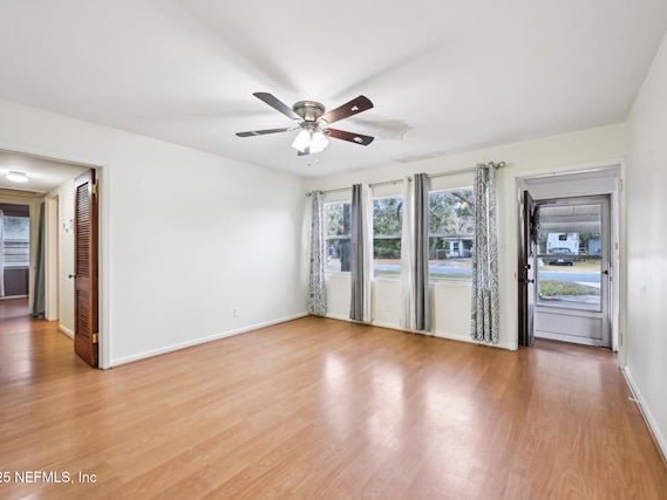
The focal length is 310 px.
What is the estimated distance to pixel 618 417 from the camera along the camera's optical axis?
2.28 metres

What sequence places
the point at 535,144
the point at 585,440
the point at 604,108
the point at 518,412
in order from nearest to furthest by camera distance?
1. the point at 585,440
2. the point at 518,412
3. the point at 604,108
4. the point at 535,144

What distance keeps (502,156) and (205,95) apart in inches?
137

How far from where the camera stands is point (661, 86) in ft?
6.39

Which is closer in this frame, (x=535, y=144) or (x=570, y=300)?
(x=535, y=144)

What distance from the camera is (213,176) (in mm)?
4404

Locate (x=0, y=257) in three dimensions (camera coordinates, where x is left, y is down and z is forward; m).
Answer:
(8.12, 0.17, 7.81)

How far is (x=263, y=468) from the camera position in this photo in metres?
1.84

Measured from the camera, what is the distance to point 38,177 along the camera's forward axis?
4958 millimetres

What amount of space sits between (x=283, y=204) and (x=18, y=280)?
7.85 meters

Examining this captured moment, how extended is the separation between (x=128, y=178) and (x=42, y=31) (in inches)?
72.2

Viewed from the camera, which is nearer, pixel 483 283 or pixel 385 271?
pixel 483 283

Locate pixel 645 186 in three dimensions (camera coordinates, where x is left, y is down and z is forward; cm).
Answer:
(-248, -50, 239)

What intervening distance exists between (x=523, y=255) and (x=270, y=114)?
140 inches

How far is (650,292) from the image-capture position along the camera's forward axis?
2.23m

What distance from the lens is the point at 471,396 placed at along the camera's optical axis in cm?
266

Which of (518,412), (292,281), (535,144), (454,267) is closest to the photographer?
(518,412)

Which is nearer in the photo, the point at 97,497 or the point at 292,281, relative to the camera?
the point at 97,497

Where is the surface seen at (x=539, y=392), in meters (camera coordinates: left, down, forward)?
(-1.85, 1.28, 2.71)

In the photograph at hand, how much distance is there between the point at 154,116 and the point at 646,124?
4.30 meters

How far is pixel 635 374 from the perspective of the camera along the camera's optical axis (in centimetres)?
267

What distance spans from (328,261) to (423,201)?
2.20 metres

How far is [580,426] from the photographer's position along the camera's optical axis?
217 cm
